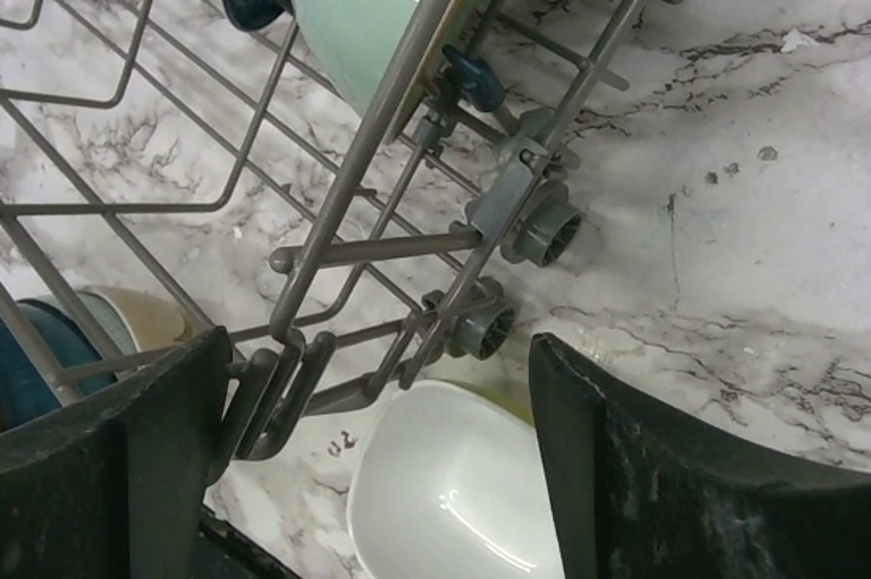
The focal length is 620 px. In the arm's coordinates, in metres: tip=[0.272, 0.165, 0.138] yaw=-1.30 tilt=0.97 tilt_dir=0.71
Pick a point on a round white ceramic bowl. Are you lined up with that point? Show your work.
Round white ceramic bowl: pixel (452, 527)
Going straight down, the gripper lands at: (562, 304)
Offset right in the image: about -0.052 m
Offset up in the image: about -0.104 m
Image right, in the arm's axes = (cos(yaw), sin(yaw)) = (cos(-1.30), sin(-1.30)) = (0.267, -0.964)
Image up, in the arm's axes = (-sin(yaw), cos(yaw)) = (0.964, 0.267)
Move = offset right * image right + offset up * image up = -0.052 * (0.267, -0.964) + (-0.104) * (0.964, 0.267) = (-0.114, 0.022) m
New position = tip + move = (0.272, 0.165) + (-0.114, 0.022) = (0.158, 0.187) m
Distance to move = sqrt((-0.114)^2 + 0.022^2) = 0.116 m
Lined up (within 0.02 m)? 0.116 >= 0.02, so no
